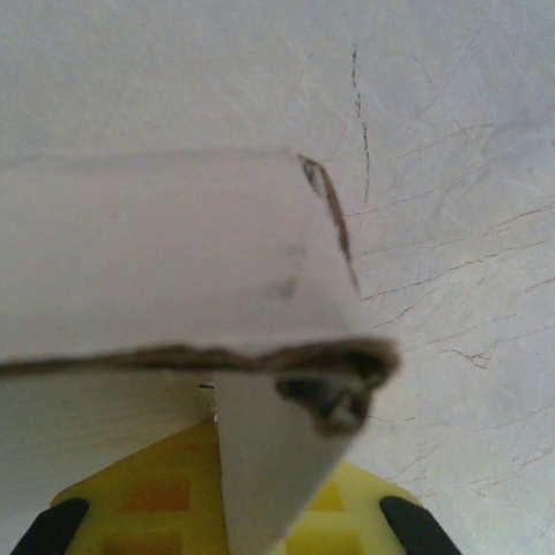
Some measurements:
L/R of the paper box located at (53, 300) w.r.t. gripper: left
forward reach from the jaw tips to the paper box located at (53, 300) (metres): 0.023
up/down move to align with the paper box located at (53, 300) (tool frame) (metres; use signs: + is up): 0.023
